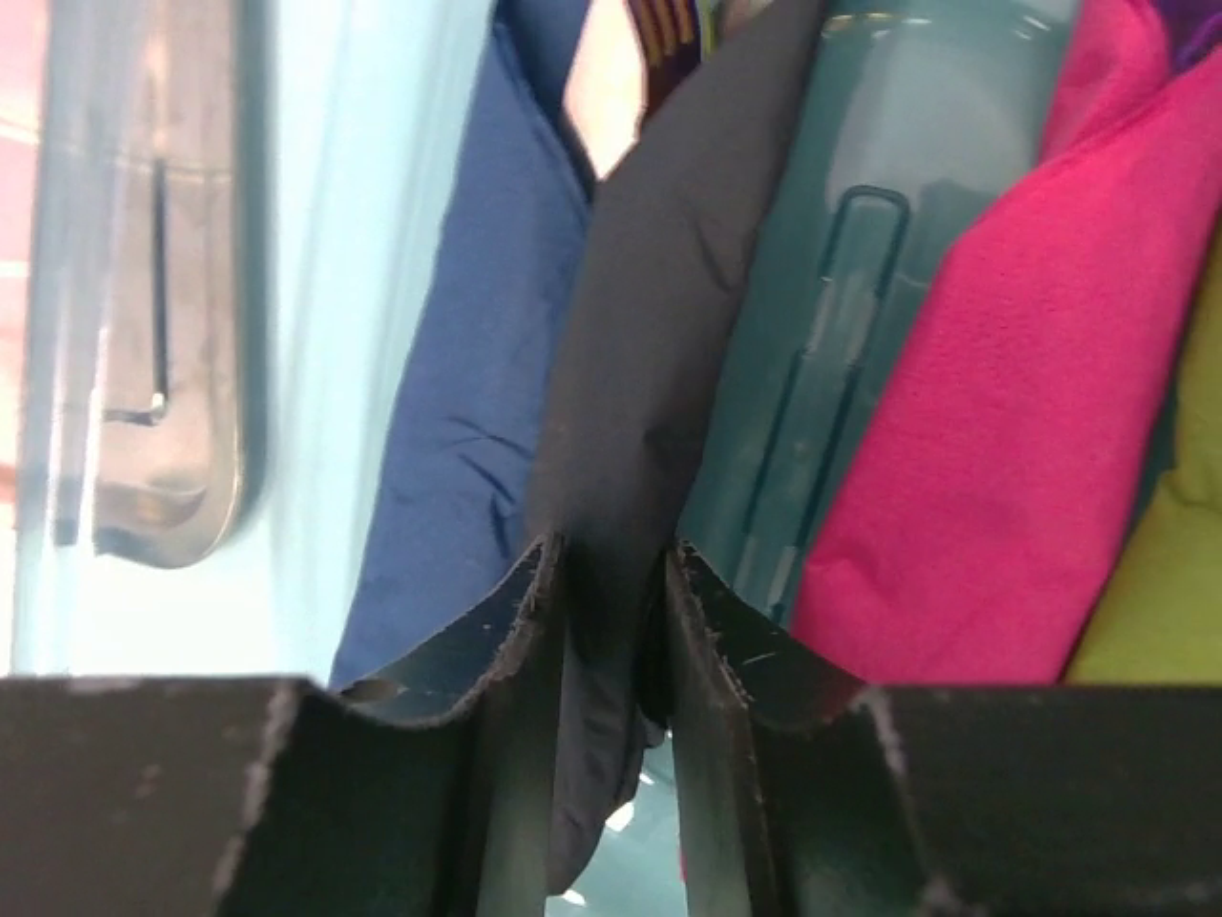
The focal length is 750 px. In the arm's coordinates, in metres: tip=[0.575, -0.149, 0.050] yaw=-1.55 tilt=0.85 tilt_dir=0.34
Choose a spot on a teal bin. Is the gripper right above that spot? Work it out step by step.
Teal bin: pixel (930, 90)
Going straight down, the gripper lands at: (613, 547)
Gap right in the picture ≈ 0.058 m
Gap up in the picture ≈ 0.086 m
Picture right, in the arm's axes = (cos(yaw), sin(yaw)) = (cos(-1.55), sin(-1.55)) = (0.021, -1.000)
Picture up, in the arm's axes = (-sin(yaw), cos(yaw)) = (1.000, 0.021)
Move = gap right × picture right + gap up × picture up = 0.058 × (0.021, -1.000) + 0.086 × (1.000, 0.021) = (0.087, -0.056) m
Target = tip + move = (0.575, -0.149) + (0.087, -0.056) = (0.662, -0.205) m
Length of the move = √(0.087² + (-0.056)²) = 0.103 m
Lined up (within 0.02 m)? 0.103 ≥ 0.02, so no
